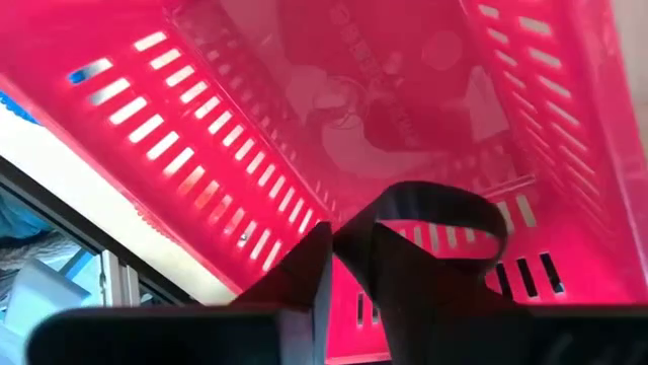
> What do the fingertips have to move, sideways, up/down and forward/back, to reach the red basket at (253, 152)? Measure in centimetres. Roughly is fine.
Left by 4 centimetres, up by 2 centimetres, forward by 3 centimetres.
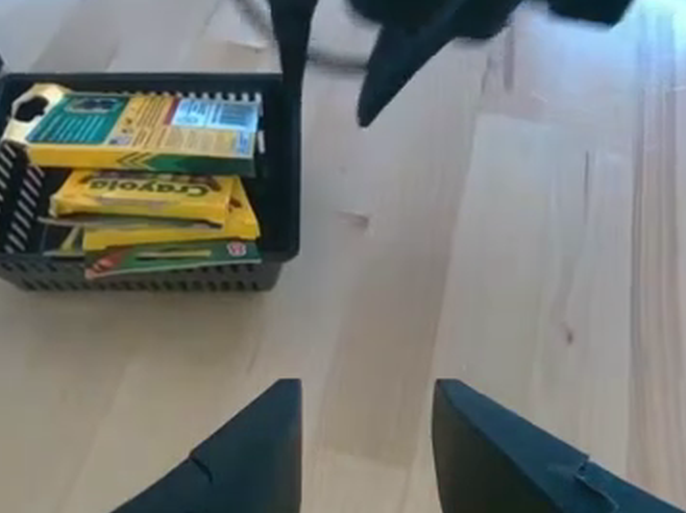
> What do the fingertips have to move, sideways, up/down and forward/back, to reach the flat yellow boxes at (154, 191)? Measure in centimetres. Roughly is fine.
Left by 7 centimetres, up by 1 centimetre, forward by 16 centimetres.
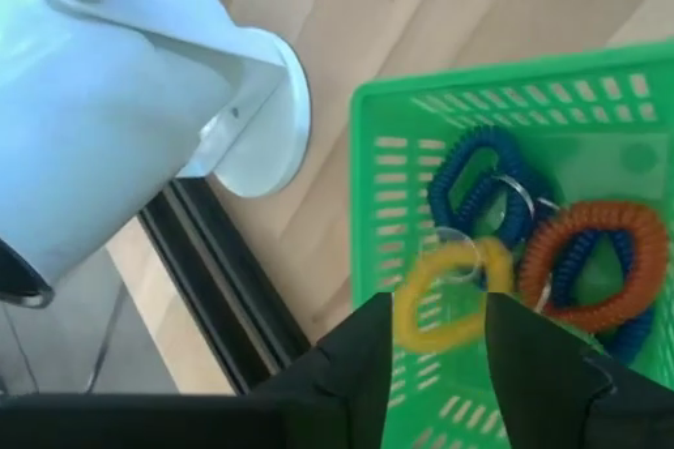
> What do the fingertips have to move, sideways, up/down and forward/back, to reach the white mug at (101, 111)? Measure in centimetres. Roughly is fine.
Left by 12 centimetres, up by 5 centimetres, forward by 7 centimetres.
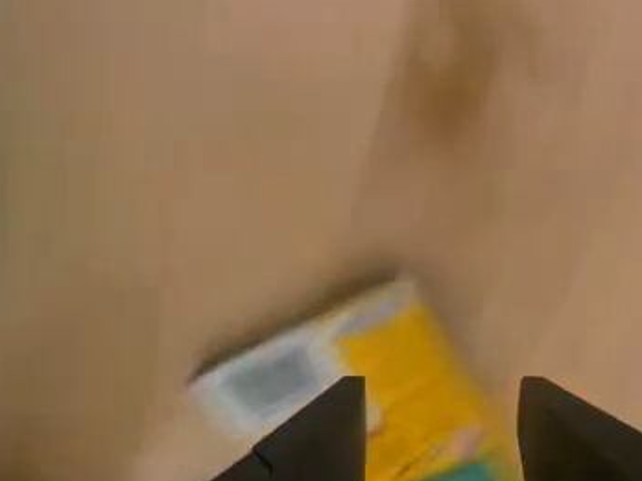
> What do the fingertips have to move, sideways, up/down and forward/back, to reach the flat yellow box at (408, 446)? Measure in centimetres. Roughly is fine.
Left by 0 centimetres, down by 5 centimetres, forward by 6 centimetres.
